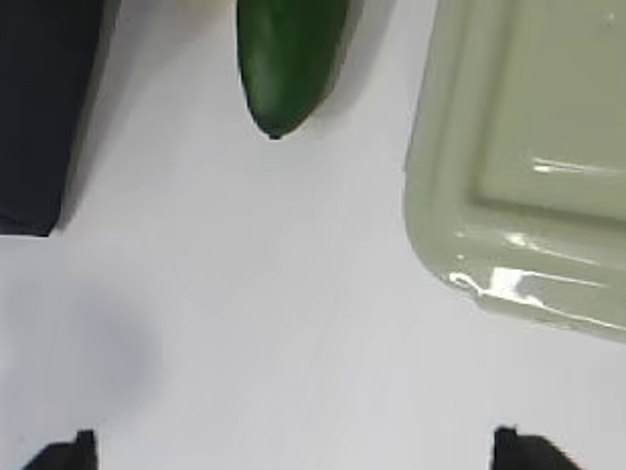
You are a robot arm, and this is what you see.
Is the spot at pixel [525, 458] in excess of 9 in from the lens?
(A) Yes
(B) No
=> B
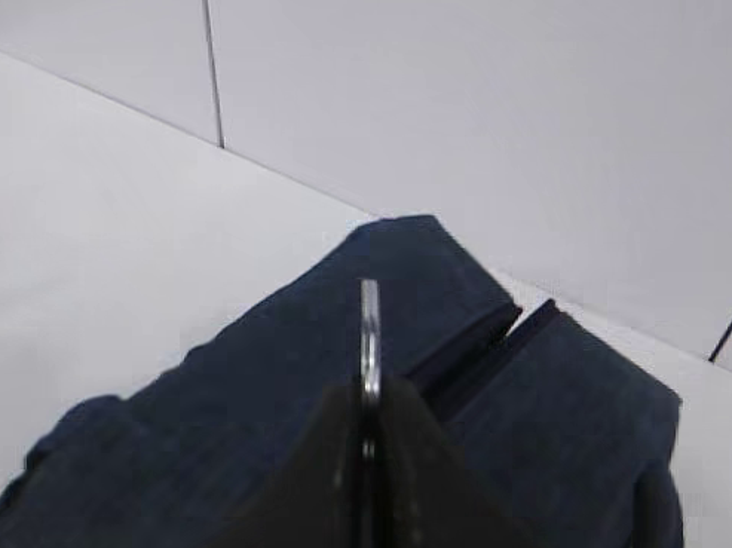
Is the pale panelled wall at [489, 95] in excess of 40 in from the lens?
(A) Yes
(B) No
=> B
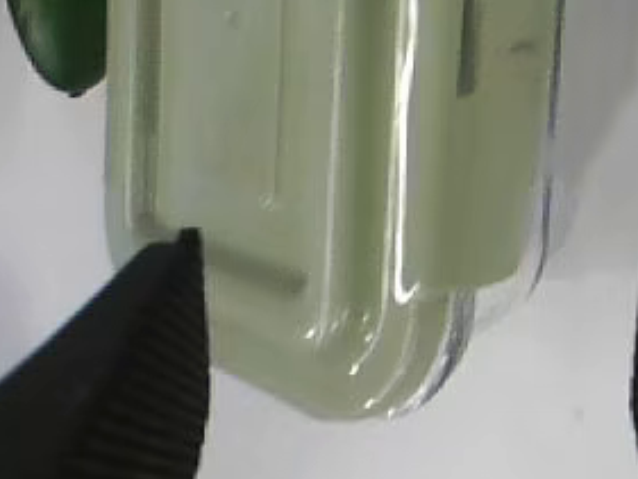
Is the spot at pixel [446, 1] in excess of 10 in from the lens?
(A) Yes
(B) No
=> B
